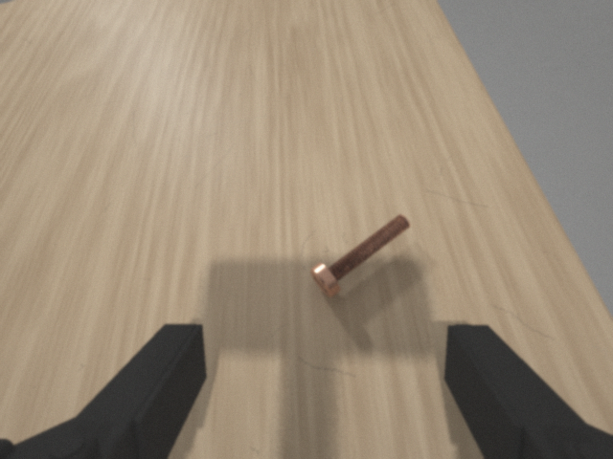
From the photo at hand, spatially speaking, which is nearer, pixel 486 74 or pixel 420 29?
pixel 420 29

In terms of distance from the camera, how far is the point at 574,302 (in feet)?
0.386

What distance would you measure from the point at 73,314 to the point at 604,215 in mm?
1000

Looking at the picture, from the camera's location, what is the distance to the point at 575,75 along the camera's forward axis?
1097mm

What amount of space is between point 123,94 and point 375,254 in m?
0.178

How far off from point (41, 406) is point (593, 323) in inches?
6.71

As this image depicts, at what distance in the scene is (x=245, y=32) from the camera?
0.797 ft

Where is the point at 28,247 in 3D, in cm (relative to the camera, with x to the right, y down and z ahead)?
(-11.9, 0.8, 17.0)

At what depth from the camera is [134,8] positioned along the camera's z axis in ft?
0.955

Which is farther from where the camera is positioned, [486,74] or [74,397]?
[486,74]

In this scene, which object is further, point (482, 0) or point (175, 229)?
point (482, 0)

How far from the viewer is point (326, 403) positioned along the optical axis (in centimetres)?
11.4

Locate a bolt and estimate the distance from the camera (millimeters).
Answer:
[357,256], 130 millimeters

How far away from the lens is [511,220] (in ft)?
0.449

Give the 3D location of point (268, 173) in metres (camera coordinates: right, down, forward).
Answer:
(-0.016, -0.024, 0.170)

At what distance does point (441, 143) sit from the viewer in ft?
0.534

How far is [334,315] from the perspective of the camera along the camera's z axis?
12.9 centimetres
